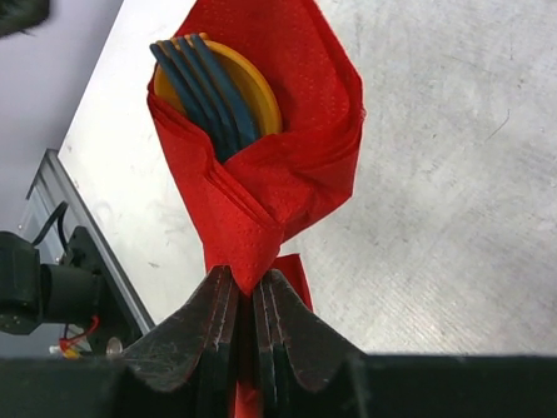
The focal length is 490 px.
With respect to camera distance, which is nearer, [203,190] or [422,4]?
[203,190]

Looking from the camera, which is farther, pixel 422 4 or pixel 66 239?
pixel 66 239

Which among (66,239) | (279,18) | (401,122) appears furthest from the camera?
(66,239)

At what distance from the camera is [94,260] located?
1.790 ft

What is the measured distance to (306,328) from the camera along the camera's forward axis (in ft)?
0.305

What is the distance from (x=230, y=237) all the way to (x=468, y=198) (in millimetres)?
197

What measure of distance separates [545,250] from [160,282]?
1.081 ft

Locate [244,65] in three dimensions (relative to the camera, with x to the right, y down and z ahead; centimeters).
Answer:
(-0.8, -3.6, 12.2)

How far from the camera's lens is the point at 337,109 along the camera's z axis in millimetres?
119

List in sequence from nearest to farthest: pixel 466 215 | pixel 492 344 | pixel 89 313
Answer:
pixel 492 344 < pixel 466 215 < pixel 89 313

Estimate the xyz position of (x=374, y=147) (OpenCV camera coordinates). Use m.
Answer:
(0.064, -0.041, 0.332)

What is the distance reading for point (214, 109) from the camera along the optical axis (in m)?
0.127

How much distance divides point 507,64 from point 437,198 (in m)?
0.083

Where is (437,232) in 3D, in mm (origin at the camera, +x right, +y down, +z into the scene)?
(92, 13, 292)

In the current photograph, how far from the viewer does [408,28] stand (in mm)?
331

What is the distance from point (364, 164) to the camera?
334 millimetres

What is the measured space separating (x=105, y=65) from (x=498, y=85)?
51.9 centimetres

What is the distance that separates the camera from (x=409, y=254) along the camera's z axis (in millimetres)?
301

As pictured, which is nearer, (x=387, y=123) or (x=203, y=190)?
(x=203, y=190)

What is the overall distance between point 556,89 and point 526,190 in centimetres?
5.5

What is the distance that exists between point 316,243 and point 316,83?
0.782 feet

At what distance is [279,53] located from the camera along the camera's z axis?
12.0 centimetres

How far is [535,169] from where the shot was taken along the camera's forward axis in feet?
0.860
